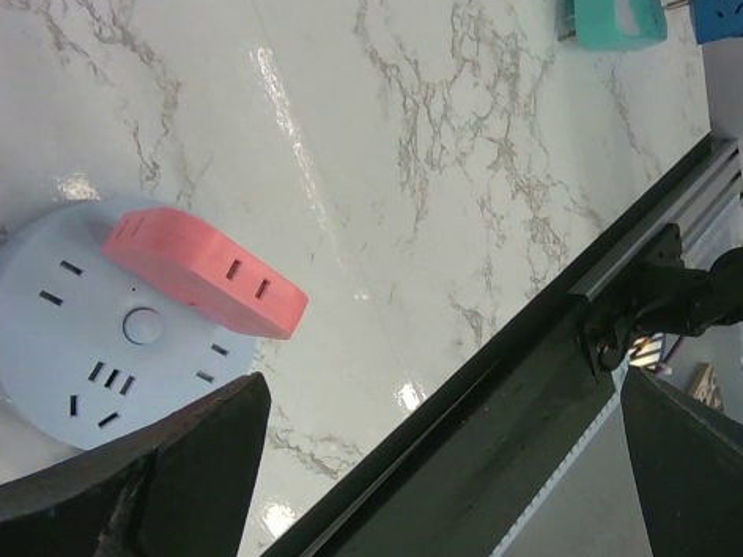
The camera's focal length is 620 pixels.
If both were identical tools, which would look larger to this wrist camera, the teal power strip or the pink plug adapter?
the pink plug adapter
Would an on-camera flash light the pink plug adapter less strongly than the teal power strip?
no
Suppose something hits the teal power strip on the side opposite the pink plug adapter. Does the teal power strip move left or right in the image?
left
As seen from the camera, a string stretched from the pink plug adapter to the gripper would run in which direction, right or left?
right
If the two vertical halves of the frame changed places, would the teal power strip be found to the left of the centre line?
yes
